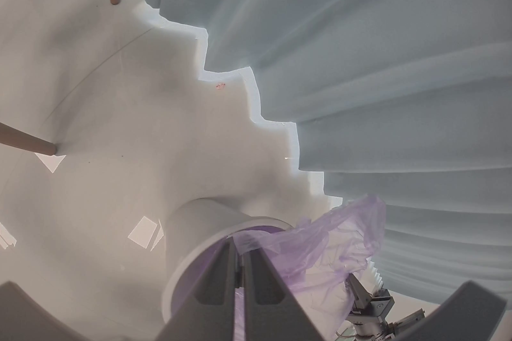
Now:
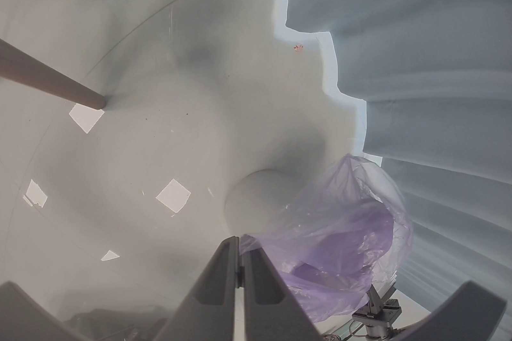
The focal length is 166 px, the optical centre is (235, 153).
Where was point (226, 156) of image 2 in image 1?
[162, 189]
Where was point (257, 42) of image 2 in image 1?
[182, 86]
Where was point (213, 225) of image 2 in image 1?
[160, 254]
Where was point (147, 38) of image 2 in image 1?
[89, 92]
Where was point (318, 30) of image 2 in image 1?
[237, 67]
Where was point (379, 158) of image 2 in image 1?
[321, 174]
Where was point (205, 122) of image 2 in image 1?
[140, 161]
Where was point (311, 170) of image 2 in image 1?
[248, 194]
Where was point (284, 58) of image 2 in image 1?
[208, 97]
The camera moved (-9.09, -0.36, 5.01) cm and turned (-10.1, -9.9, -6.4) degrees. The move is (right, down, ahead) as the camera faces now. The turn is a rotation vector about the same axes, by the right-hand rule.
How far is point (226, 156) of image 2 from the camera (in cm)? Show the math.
Match in image 1: (162, 189)
Lens distortion: too large to triangulate
Depth: about 34.1 cm
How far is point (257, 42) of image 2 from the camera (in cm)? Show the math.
Match in image 1: (182, 86)
Lens distortion: too large to triangulate
Depth: about 31.5 cm
